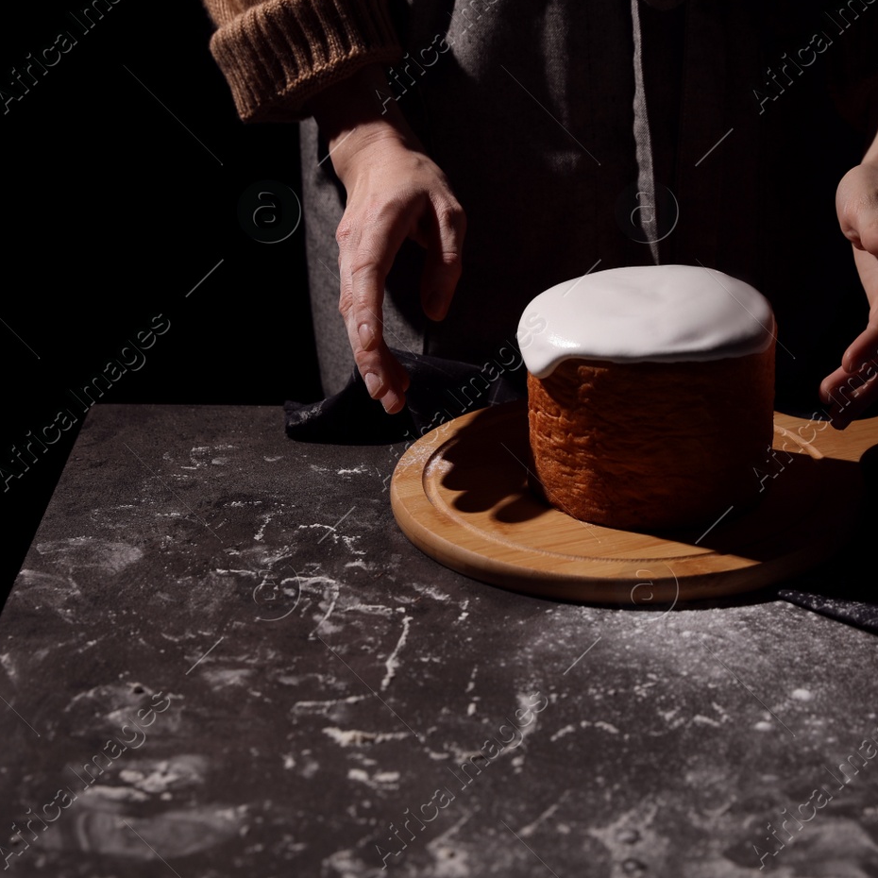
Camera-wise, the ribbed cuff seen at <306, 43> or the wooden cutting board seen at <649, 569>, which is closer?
wooden cutting board
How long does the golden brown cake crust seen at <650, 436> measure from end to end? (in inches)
4.7
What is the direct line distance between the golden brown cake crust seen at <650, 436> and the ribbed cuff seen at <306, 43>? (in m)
0.316
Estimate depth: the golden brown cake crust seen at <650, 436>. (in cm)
75.3
